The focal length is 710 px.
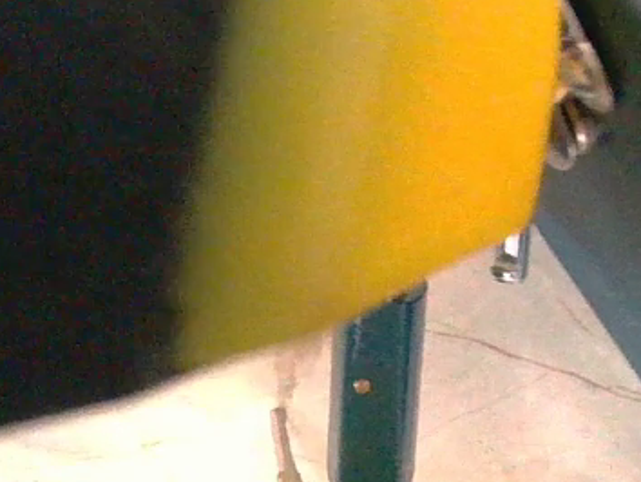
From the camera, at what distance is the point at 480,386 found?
11.7 cm

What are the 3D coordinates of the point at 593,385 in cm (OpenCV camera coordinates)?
(4.5, 2.4, 11.4)

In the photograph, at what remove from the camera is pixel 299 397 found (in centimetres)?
12.1

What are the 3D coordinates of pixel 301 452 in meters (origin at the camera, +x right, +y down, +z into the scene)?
(-0.003, 0.036, 0.120)

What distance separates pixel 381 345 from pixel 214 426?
2.08 inches

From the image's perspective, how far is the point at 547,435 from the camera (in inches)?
4.49

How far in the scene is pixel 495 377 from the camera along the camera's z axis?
11.7 cm

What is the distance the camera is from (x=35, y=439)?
128 mm

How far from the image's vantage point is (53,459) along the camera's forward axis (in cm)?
12.6

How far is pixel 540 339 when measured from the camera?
0.12m

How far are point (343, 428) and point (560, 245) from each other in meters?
0.05

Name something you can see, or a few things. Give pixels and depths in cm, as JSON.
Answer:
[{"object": "padlock", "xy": [379, 392], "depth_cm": 8.0}]

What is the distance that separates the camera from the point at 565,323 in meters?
0.12
